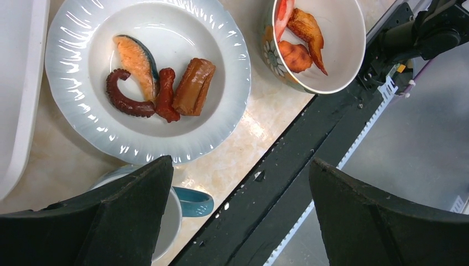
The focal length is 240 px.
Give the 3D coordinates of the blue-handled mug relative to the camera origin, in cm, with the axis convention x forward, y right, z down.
(23.1, -4.7, 6.8)

